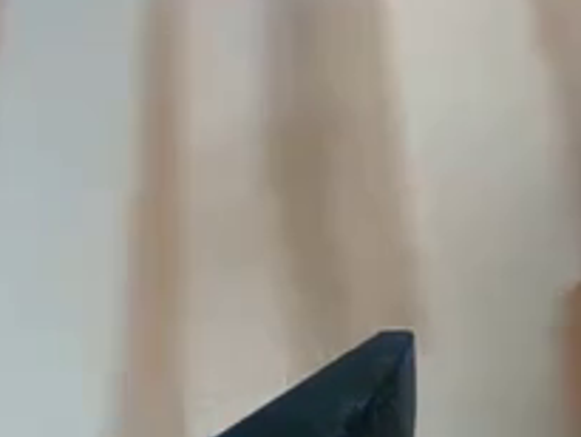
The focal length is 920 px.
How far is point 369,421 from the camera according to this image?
0.276ft

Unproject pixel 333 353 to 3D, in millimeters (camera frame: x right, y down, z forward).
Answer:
(7, 20, 139)

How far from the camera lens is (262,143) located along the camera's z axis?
158 millimetres

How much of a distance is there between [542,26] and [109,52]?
0.249ft

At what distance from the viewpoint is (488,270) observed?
0.14 meters

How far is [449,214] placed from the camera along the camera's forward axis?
14.2 centimetres

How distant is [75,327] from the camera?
0.15 m

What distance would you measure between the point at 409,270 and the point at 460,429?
2.6cm

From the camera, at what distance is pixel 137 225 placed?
158 millimetres

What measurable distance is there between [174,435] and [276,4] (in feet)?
0.25

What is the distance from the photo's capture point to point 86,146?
16.7cm

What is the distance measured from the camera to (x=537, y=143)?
14.2 cm

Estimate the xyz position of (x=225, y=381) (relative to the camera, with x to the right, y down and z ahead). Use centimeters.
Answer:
(-0.9, 2.4, 14.3)

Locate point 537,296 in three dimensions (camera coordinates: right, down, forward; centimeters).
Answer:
(3.6, 1.2, 13.1)

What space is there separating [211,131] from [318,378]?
0.252 ft

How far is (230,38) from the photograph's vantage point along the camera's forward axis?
0.17 metres

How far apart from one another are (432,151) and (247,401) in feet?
0.15
